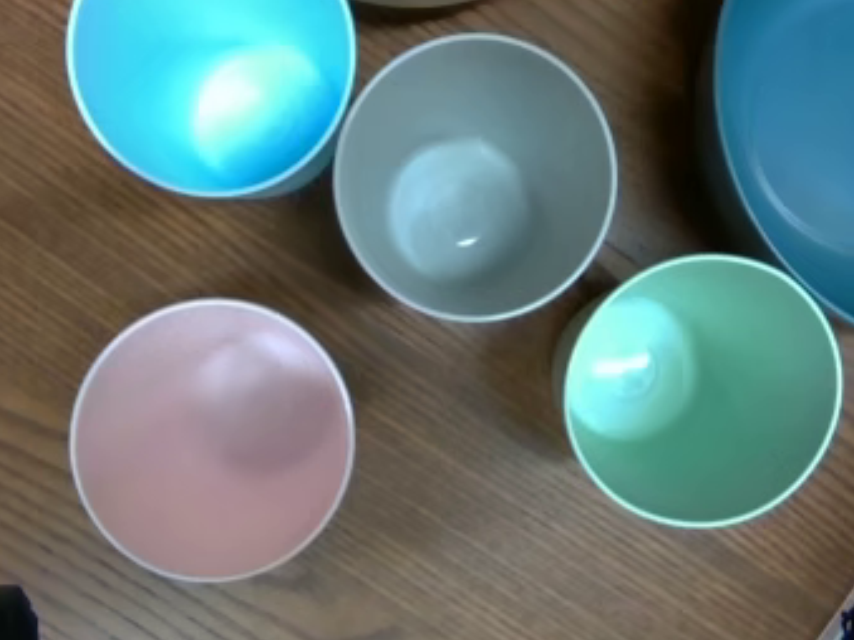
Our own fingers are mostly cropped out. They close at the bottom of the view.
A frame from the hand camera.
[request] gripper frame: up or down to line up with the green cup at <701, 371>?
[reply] down
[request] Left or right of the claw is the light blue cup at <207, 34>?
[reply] left
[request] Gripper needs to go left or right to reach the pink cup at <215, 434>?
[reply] left
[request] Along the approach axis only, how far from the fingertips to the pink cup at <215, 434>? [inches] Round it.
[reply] 7 inches
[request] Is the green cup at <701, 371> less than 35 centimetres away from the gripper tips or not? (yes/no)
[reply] yes
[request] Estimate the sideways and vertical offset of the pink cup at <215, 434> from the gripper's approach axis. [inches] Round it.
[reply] left 3 inches / down 3 inches
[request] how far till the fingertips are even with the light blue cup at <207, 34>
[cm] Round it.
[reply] 22 centimetres
